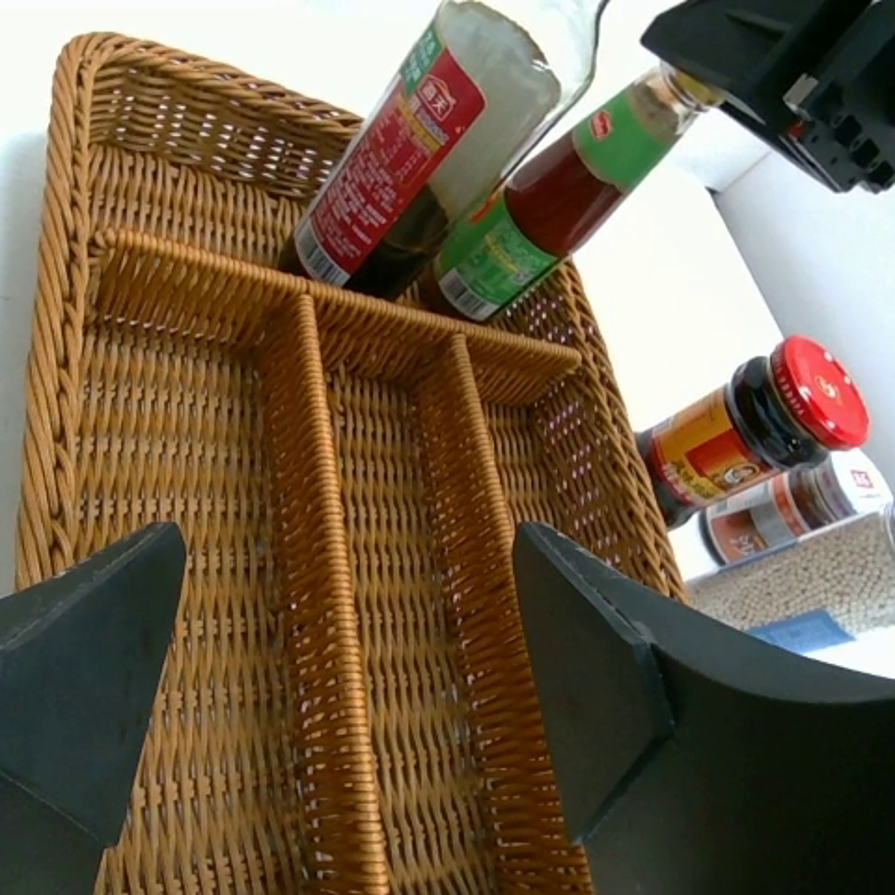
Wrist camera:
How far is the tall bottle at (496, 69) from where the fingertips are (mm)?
The separation between the fingertips and the tall bottle at (496, 69) measures 203 mm.

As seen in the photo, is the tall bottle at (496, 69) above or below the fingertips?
The tall bottle at (496, 69) appears above the fingertips in the photo.

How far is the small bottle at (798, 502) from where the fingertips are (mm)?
The separation between the fingertips and the small bottle at (798, 502) measures 397 mm.

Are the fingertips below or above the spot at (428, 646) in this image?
The fingertips appear above the spot at (428, 646) in the image.

